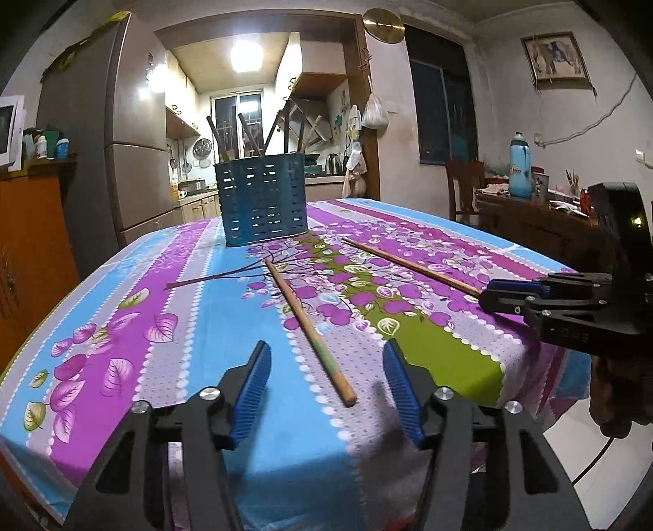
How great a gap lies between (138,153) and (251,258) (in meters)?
0.982

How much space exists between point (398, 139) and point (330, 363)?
1.796 metres

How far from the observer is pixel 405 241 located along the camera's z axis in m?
0.363

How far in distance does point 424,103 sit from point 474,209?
97.7 cm

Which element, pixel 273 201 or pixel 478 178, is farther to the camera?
pixel 478 178

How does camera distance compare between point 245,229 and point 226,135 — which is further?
point 226,135

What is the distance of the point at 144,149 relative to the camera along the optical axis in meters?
0.819

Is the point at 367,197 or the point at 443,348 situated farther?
the point at 367,197

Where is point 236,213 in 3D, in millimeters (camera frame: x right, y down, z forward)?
(-142, -105, 377)

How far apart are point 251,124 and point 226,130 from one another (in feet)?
1.236

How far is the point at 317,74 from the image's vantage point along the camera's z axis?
1469 mm

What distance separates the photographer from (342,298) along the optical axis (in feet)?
0.713

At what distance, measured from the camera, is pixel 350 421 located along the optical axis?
0.351ft

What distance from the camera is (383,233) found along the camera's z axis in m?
0.409

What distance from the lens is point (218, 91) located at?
2.679 metres

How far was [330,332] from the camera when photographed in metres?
0.175

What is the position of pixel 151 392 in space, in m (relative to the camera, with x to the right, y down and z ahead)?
(-0.111, 0.073, 0.119)

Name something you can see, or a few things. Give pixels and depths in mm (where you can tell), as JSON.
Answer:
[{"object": "flowered tablecloth", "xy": [122, 326], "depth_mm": 187}, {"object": "tall fridge", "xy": [122, 143]}, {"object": "cluttered side table", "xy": [530, 204], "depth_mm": 708}, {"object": "chair", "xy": [465, 184], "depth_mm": 1752}, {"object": "blue perforated basket", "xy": [263, 200], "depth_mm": 381}]
